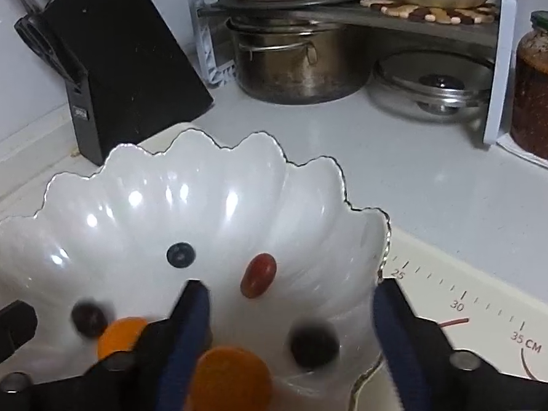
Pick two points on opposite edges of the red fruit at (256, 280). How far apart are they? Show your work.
Actual size ≈ 3.3 cm
Endpoints: (249, 298), (268, 253)
Size in pixels = √((268 − 249)² + (298 − 253)²) = 49 px
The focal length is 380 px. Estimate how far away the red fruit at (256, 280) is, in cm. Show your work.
Distance from the camera = focal length × actual size / size in pixels = 380 × 3.3 / 49 = 25.6 cm
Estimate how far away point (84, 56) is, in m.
0.325
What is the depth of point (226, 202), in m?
0.293
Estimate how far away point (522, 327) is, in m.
0.209
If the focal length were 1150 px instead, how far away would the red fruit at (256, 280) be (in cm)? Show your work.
Distance from the camera = focal length × actual size / size in pixels = 1150 × 3.3 / 49 = 77.4 cm
